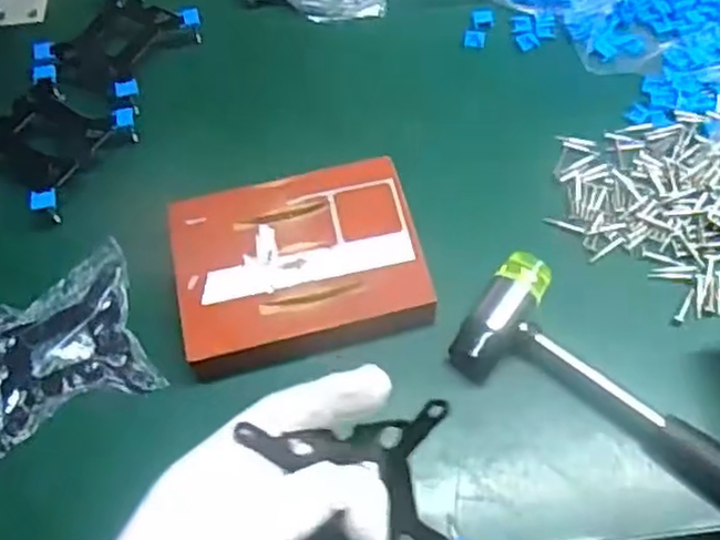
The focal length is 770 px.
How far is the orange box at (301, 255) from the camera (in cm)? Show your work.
Endpoints: (176, 299), (421, 242)
Actual span ≈ 14.5 cm
Span in the image = √((421 - 176)² + (299 - 242)²) = 252 px
Distance from the camera = focal length × actual span / span in the image = 770 × 14.5 / 252 = 44.3 cm
